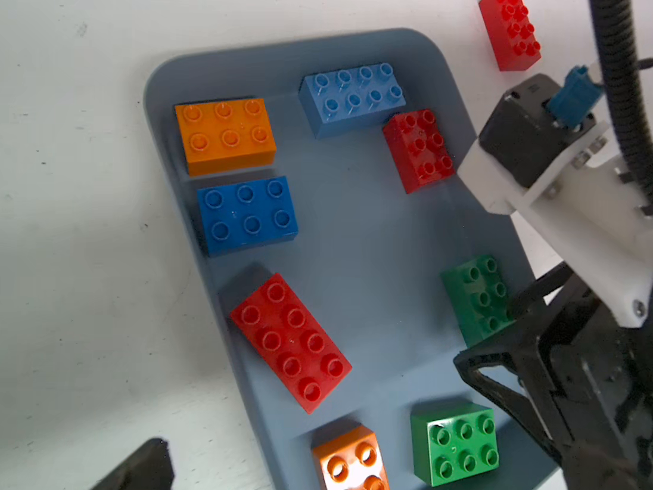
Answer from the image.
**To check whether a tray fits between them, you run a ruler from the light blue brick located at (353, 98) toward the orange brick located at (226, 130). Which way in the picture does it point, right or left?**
Left.

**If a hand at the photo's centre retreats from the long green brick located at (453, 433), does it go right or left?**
Left.

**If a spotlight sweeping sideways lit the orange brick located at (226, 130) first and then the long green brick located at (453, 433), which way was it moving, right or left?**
Right.

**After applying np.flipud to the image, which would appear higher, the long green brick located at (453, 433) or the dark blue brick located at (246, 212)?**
The long green brick.

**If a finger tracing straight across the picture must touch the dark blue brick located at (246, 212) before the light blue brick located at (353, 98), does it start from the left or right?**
Left.

